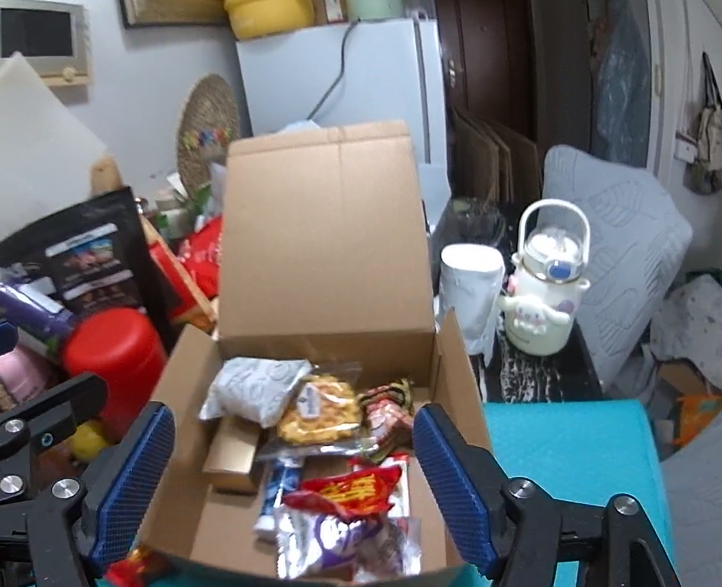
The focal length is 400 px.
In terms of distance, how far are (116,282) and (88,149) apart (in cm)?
29.3

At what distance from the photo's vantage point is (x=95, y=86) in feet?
1.654

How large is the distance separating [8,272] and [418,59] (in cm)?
91.8

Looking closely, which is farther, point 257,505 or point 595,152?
point 595,152

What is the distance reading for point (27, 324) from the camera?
286 millimetres

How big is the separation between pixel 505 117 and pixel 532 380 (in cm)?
364.0

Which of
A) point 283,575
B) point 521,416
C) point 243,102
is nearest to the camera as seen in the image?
point 283,575

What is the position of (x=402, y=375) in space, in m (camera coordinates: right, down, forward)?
(0.048, 0.090, 0.434)

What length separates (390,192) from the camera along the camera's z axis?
1.419 ft

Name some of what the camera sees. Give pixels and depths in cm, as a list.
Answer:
- open cardboard box [456,375]: 32.7 cm
- purple-silver packet [340,542]: 24.9 cm
- yellow snack bag [318,408]: 35.8 cm
- white cup [472,280]: 45.2 cm
- white character bottle [548,285]: 43.6 cm
- red packet [354,493]: 29.6 cm

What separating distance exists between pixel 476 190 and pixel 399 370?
85.1 centimetres

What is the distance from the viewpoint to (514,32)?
288.1 cm

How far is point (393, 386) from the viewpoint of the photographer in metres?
0.401

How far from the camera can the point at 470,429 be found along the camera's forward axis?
280mm

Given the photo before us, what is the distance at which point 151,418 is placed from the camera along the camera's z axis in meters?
0.094

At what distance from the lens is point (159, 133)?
710 mm

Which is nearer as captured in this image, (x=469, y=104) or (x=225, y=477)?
(x=225, y=477)

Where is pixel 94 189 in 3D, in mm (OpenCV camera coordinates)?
(-290, -120, 354)
